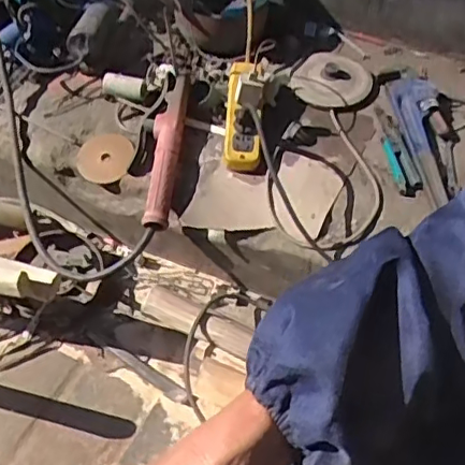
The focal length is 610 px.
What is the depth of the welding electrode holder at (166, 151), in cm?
98.2
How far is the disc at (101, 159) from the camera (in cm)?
100.5
